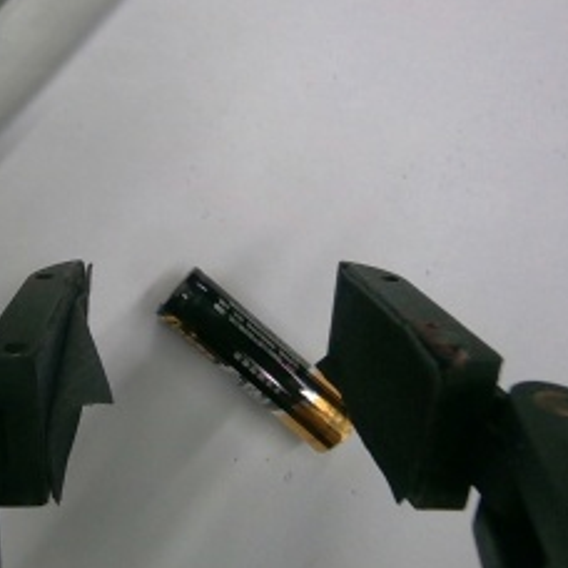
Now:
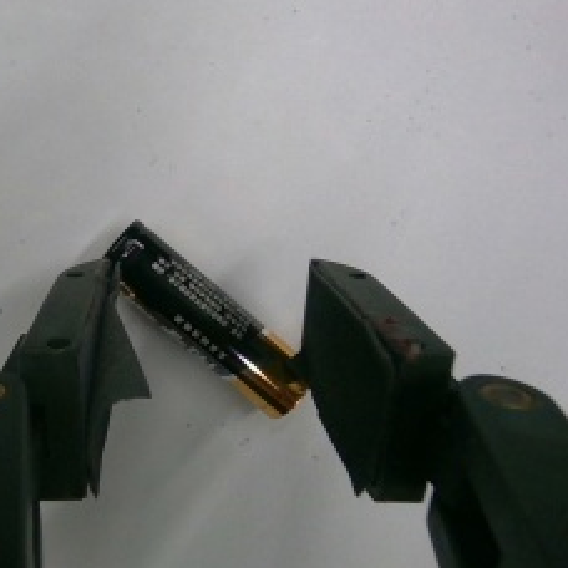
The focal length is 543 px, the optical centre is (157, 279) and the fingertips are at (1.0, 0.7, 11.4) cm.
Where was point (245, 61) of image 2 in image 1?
[290, 123]
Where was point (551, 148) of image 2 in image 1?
out of view
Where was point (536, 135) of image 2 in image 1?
[562, 190]
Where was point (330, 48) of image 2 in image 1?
[367, 111]
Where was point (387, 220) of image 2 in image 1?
[421, 269]
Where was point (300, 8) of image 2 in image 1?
[339, 75]
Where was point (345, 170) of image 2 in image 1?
[383, 222]
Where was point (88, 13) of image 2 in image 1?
[147, 80]
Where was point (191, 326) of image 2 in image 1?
[248, 363]
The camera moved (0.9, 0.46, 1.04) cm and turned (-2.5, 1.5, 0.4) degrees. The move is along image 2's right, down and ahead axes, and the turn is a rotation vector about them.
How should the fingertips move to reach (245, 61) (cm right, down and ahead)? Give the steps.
In image 1: (290, 123)
Lens distortion: small
Corrected for the turn = (290, 123) rotated by (2.5, -1.5, -0.4) degrees = (276, 97)
Disparity in y = 97 - 61 = 36 px
Pixels from centre = 97 - 279 = -182 px
Depth = (focal length * move down - pixels from centre * move ahead) / disparity = (543 * 0.46 - (-182) * 1.04) / 36 = (249.78 - (-189.28)) / 36 = 439.06 / 36 = 12.2 cm
Right of the camera = (x - centre x) * depth / focal length = (245 - 157) * 12.2 / 543 = 2.0 cm
Down from the camera = (y - centre y) * depth / focal length = (61 - 279) * 12.2 / 543 = -4.9 cm
From the fingertips = (right, down, depth) - fingertips = (2.0, -4.9, 12.2) - (1.0, 0.7, 11.4) = (1.0, -5.6, 0.8) cm
Would the fingertips close on that exact spot? no
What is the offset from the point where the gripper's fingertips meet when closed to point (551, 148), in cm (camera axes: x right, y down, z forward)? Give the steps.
In image 1: out of view, so can't triangulate
Depth ~ 13.4 cm
Right of the camera = (x - centre x) * depth / focal length = (551 - 157) * 13.4 / 543 = 9.7 cm
Down from the camera = (y - centre y) * depth / focal length = (148 - 279) * 13.4 / 543 = -3.2 cm
From the fingertips = (right, down, depth) - fingertips = (9.7, -3.2, 13.4) - (1.0, 0.7, 11.4) = (8.7, -3.9, 2.0) cm
Would the fingertips close on that exact spot? no
